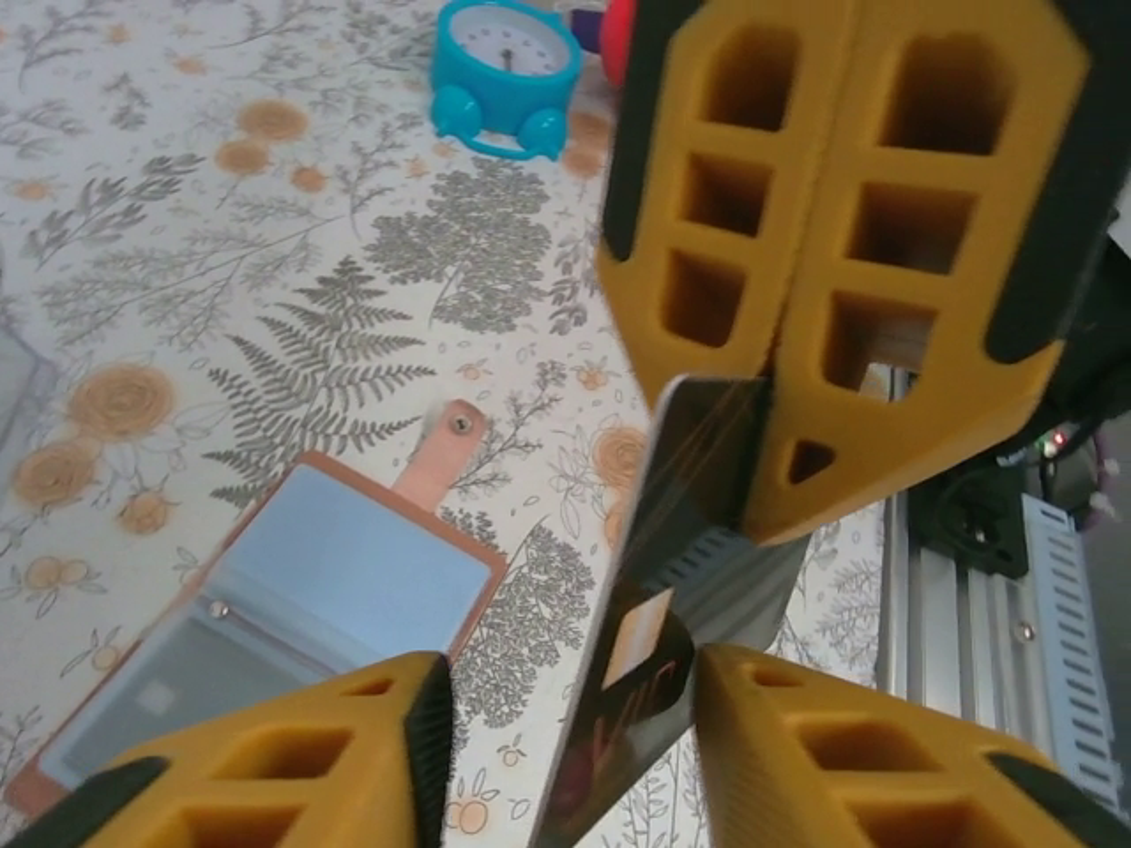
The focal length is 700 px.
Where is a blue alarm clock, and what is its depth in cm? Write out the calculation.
Pixel: (508, 57)
Endpoints: (431, 68), (573, 88)
Apparent size = √((573 - 431)² + (88 - 68)²) = 143 px
Physical size ≈ 9.8 cm
Distance from the camera = focal length × physical size / apparent size = 700 × 9.8 / 143 = 48.0 cm
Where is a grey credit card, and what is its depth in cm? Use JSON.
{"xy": [693, 583], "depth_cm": 8.0}
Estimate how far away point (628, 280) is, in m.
0.088
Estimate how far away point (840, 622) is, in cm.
34.3
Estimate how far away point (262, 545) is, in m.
0.280
